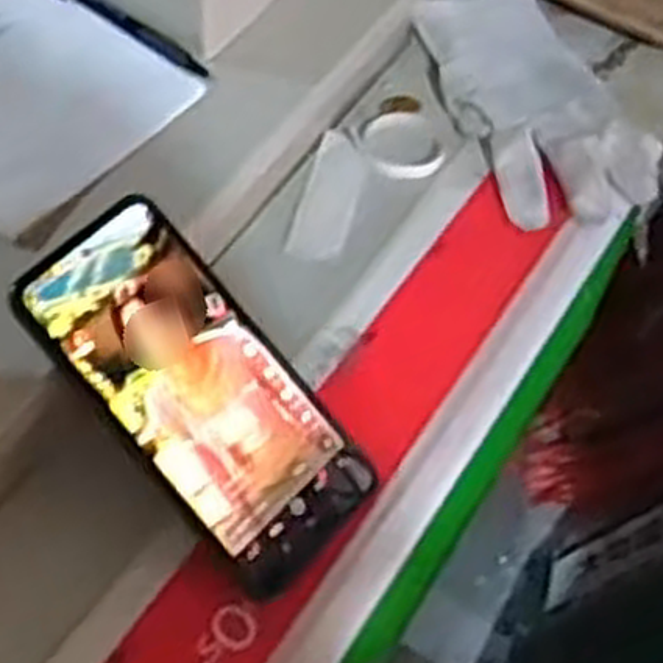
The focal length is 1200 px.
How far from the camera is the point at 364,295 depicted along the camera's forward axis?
0.590 m

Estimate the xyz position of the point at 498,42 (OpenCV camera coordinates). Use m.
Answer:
(0.095, -0.165, 0.685)

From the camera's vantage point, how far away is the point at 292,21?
60.0 centimetres

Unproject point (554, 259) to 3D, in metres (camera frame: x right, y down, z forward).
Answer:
(0.111, -0.037, 0.615)

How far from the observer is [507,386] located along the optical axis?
0.584 meters

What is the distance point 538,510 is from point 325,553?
0.851m

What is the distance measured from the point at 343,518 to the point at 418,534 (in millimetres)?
39

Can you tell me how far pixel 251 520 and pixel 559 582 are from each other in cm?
81.4

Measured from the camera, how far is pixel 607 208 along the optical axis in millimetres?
625

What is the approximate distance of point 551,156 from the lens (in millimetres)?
636

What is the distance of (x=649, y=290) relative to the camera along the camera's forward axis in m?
1.169

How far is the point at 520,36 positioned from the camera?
0.687 meters

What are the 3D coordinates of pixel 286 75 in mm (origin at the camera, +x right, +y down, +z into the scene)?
(-22, -127, 588)

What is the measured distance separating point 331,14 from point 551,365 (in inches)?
8.20

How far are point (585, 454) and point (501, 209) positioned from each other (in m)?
0.705

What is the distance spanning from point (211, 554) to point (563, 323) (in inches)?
8.42

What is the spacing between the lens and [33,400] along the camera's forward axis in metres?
0.493

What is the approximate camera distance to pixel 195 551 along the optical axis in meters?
0.503
